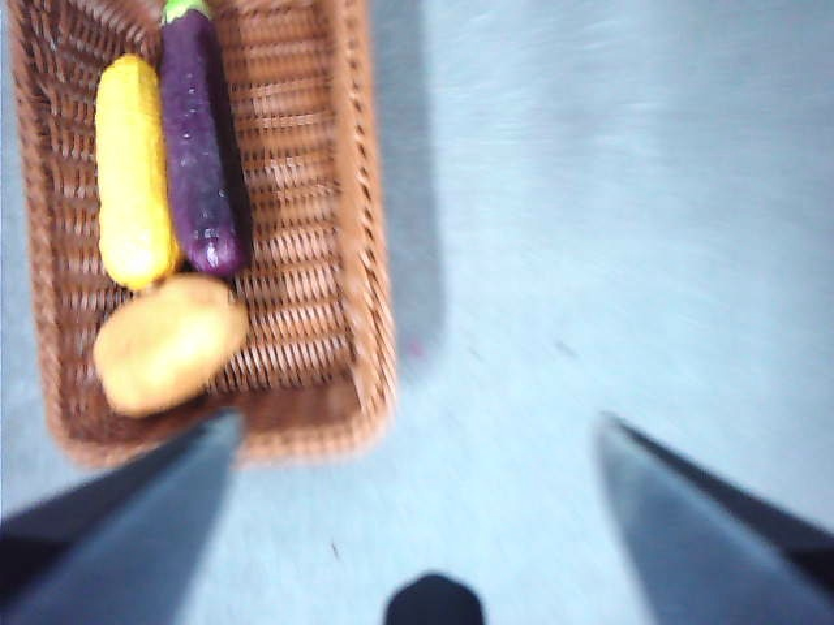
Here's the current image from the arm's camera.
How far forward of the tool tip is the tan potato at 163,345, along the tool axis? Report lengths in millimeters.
159 millimeters or so.

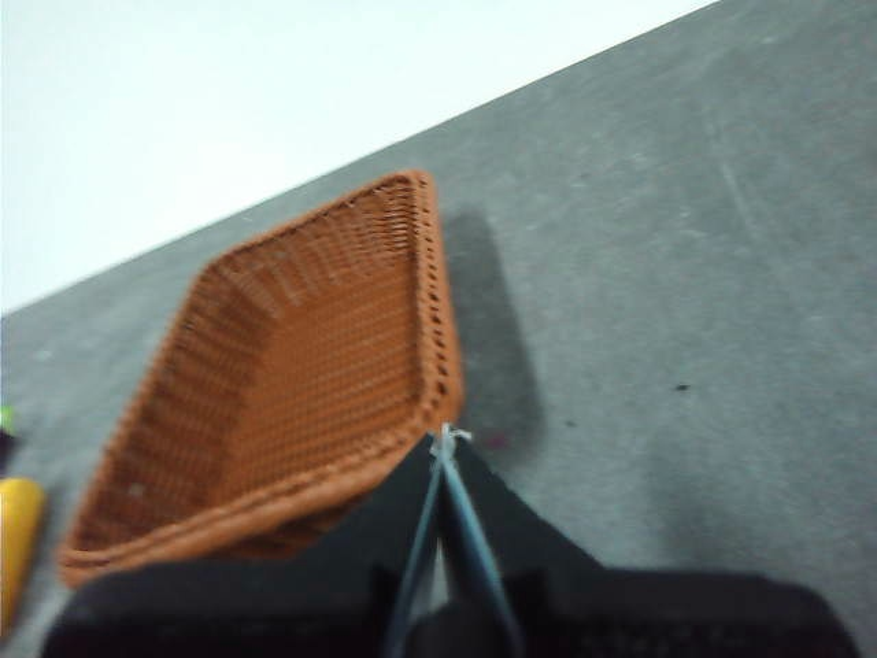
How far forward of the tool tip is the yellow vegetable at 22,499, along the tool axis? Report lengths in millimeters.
221 millimeters or so.

